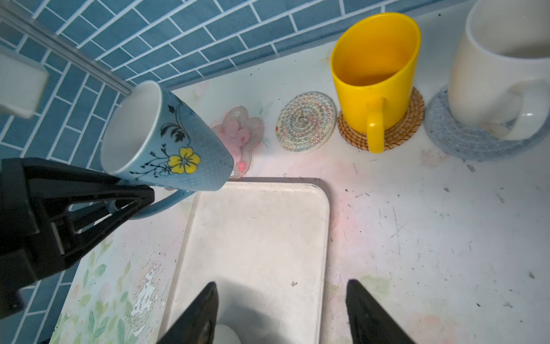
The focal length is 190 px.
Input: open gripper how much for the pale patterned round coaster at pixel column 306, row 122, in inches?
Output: Somewhere near 4.2 in.
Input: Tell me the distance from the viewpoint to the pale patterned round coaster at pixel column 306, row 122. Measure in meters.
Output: Its depth is about 0.324 m.
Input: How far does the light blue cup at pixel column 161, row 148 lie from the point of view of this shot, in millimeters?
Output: It's about 149 mm away.
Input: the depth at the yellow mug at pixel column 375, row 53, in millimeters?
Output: Its depth is about 230 mm.
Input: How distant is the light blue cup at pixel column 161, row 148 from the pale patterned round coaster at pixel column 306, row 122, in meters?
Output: About 0.231 m, straight-line.
